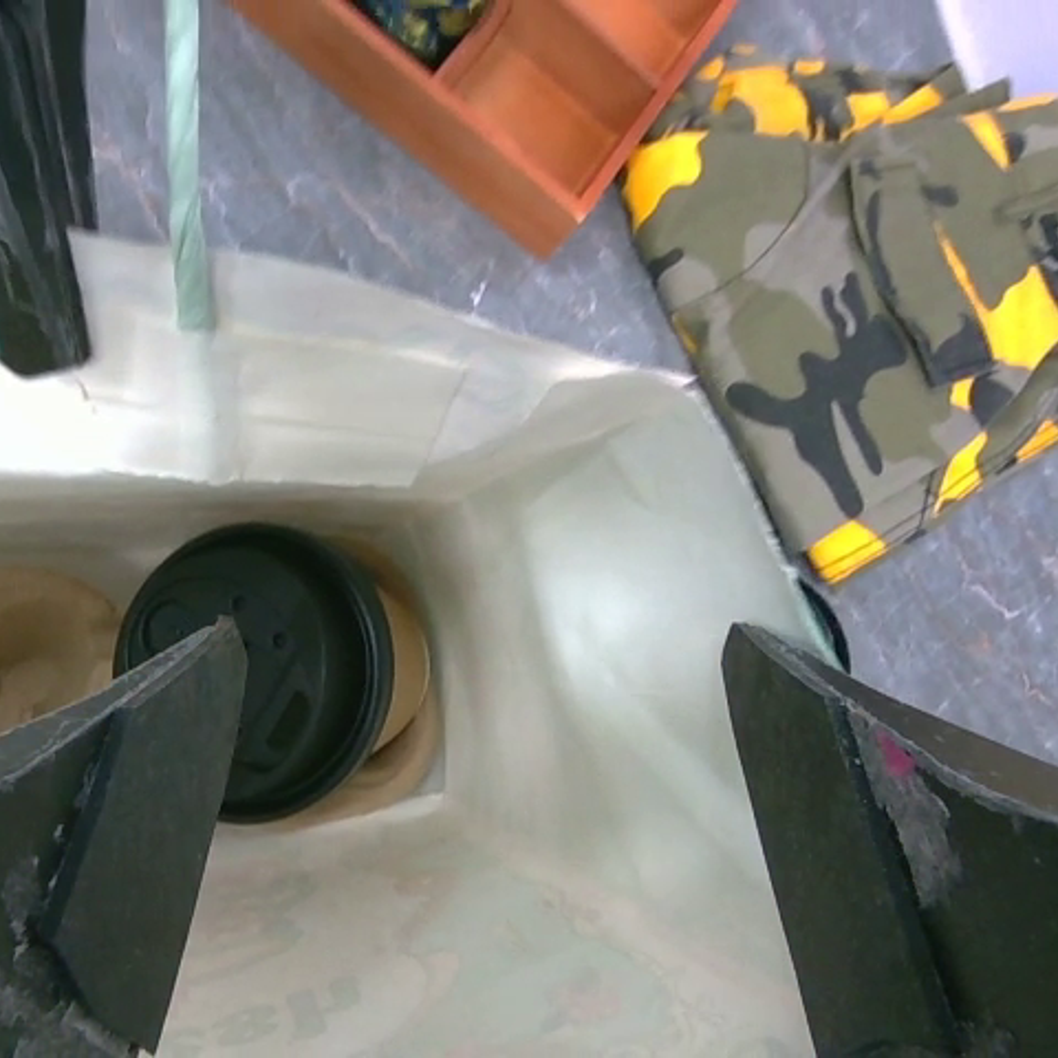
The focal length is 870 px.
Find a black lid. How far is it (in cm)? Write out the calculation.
Location: (305, 607)
Edges: (186, 544), (349, 772)
Size in pixels = sqrt((349 - 186)^2 + (772 - 544)^2) = 280 px
Real size ≈ 8.0 cm
Distance = focal length * real size / size in pixels = 870 * 8.0 / 280 = 24.9 cm
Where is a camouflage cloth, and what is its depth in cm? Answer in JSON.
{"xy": [898, 320], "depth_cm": 46.0}
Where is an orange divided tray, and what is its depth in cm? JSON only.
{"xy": [530, 120], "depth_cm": 44.2}
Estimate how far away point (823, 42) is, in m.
0.526
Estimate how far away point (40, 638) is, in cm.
29.8
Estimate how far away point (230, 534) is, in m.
0.246
